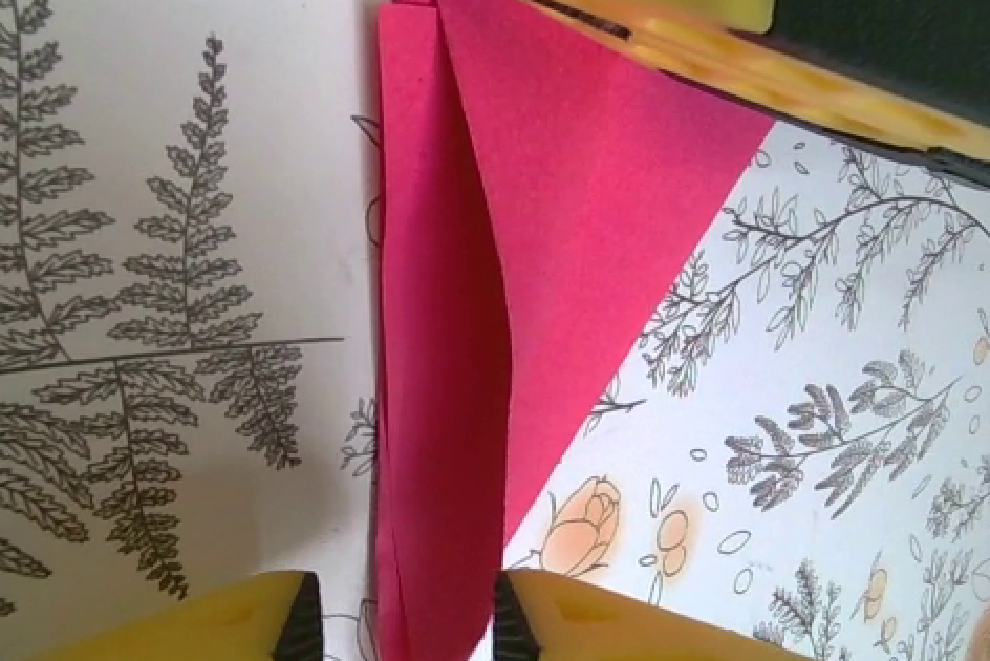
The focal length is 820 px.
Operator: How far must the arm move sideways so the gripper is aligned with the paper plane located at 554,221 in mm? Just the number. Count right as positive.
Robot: 20
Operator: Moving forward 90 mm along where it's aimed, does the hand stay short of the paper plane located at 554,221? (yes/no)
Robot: no
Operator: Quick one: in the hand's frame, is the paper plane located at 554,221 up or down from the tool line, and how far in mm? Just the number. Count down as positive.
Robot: -33
